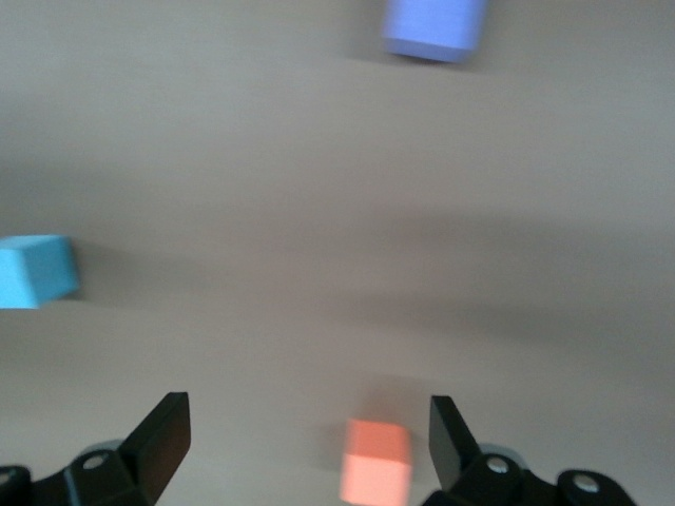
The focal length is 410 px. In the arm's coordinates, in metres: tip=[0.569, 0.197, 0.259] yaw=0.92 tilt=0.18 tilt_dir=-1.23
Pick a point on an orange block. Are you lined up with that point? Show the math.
Orange block: at (375, 463)
Spot straight below the gripper: (351, 247)
Offset right in the picture: about 0.028 m
Offset up in the picture: about -0.219 m
Picture right, in the arm's axes = (cos(yaw), sin(yaw)) = (cos(0.92), sin(0.92)) = (0.606, 0.796)
Picture up, in the arm's axes = (-sin(yaw), cos(yaw)) = (-0.796, 0.606)
Move = offset right * picture right + offset up * picture up = 0.028 * (0.606, 0.796) + (-0.219) * (-0.796, 0.606) = (0.191, -0.110) m
Target = tip + move = (0.569, 0.197) + (0.191, -0.110) = (0.760, 0.087) m
Length of the move = sqrt(0.191^2 + (-0.110)^2) = 0.220 m
Lined up (within 0.02 m)? 0.220 >= 0.02, so no
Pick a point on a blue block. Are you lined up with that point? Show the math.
Blue block: at (38, 274)
Spot straight below the gripper: (351, 247)
Offset right in the picture: about -0.306 m
Offset up in the picture: about -0.021 m
Picture right, in the arm's axes = (cos(yaw), sin(yaw)) = (cos(0.92), sin(0.92)) = (0.606, 0.796)
Picture up, in the arm's axes = (-sin(yaw), cos(yaw)) = (-0.796, 0.606)
Move = offset right * picture right + offset up * picture up = -0.306 * (0.606, 0.796) + (-0.021) * (-0.796, 0.606) = (-0.169, -0.256) m
Target = tip + move = (0.569, 0.197) + (-0.169, -0.256) = (0.400, -0.059) m
Length of the move = sqrt((-0.169)^2 + (-0.256)^2) = 0.307 m
Lined up (within 0.02 m)? 0.307 >= 0.02, so no
